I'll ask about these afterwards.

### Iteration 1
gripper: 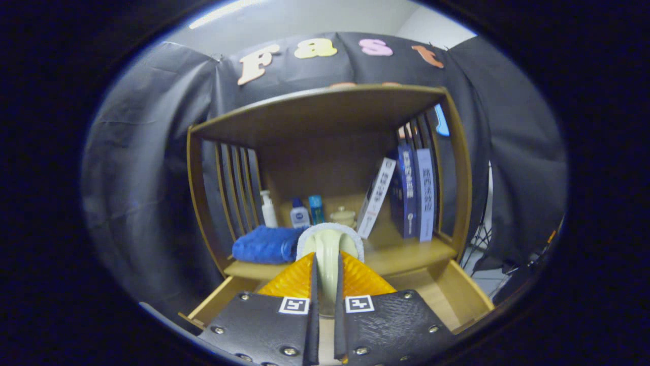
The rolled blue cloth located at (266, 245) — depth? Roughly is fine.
13 inches

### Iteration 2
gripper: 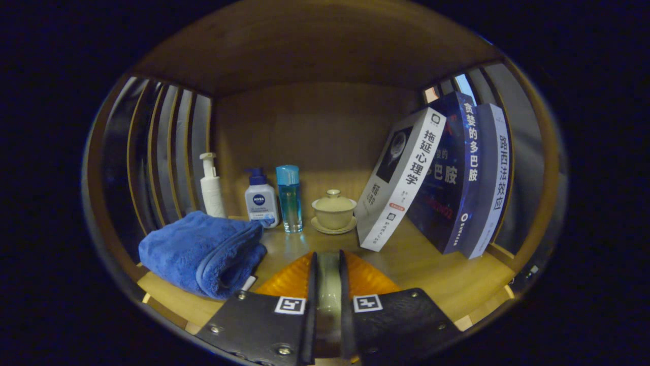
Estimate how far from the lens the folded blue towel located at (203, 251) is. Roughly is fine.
5 inches
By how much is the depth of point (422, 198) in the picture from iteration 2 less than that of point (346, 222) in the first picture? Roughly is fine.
9 inches
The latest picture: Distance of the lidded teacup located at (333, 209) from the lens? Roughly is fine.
11 inches

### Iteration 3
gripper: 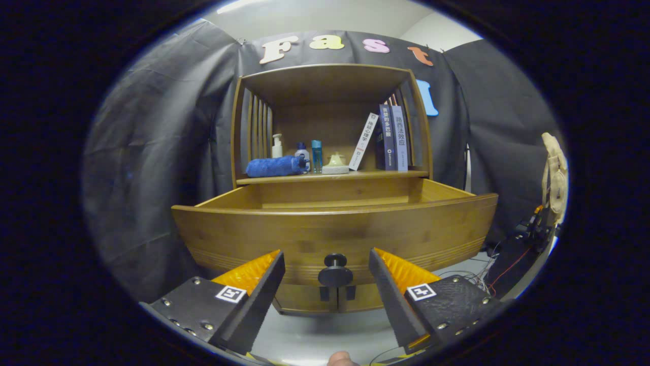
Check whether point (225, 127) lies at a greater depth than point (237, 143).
yep
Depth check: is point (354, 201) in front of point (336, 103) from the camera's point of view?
yep
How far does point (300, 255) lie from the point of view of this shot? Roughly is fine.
7 inches
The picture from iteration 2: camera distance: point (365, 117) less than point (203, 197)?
nope
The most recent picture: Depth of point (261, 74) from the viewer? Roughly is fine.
14 inches

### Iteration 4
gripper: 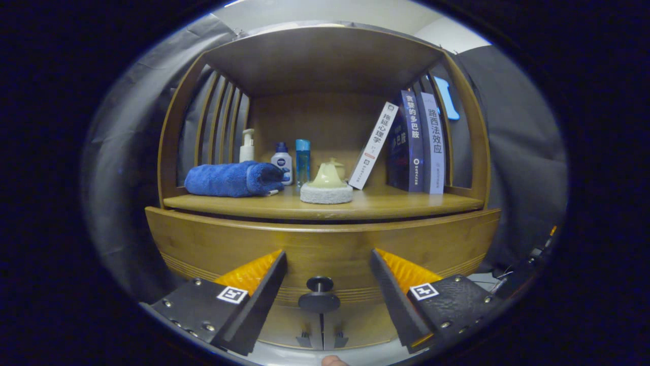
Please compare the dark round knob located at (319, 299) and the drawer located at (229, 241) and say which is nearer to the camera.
the dark round knob
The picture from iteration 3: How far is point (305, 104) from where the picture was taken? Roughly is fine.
27 inches

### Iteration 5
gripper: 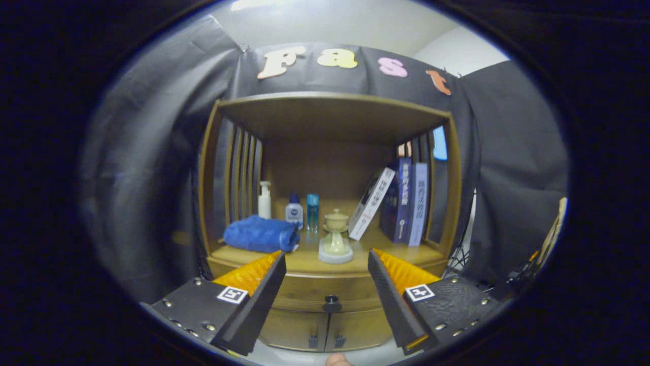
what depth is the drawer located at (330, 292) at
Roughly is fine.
10 inches
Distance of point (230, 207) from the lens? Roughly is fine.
15 inches
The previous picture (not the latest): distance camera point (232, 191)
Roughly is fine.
9 inches
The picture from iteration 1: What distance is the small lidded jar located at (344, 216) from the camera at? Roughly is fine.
20 inches
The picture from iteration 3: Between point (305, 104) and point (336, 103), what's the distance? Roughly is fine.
6 inches
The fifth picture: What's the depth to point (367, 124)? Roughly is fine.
16 inches
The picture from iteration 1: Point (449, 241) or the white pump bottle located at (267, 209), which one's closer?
point (449, 241)
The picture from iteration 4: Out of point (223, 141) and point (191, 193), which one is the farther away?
point (223, 141)
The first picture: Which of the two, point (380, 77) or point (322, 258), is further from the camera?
point (380, 77)
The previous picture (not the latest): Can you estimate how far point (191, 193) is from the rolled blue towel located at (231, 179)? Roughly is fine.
5 inches
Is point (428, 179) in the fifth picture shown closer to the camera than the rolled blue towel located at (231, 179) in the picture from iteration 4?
nope
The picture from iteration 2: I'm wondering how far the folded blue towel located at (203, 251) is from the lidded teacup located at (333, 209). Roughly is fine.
8 inches
